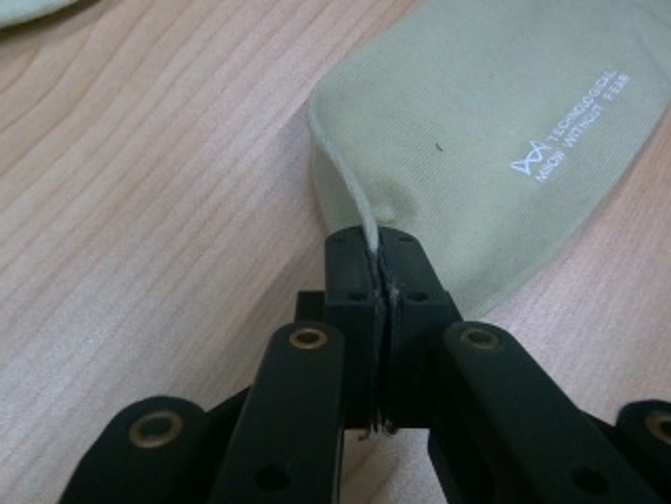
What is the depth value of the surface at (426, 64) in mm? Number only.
119
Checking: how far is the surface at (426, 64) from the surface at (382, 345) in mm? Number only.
78
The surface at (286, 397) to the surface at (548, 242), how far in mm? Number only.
74
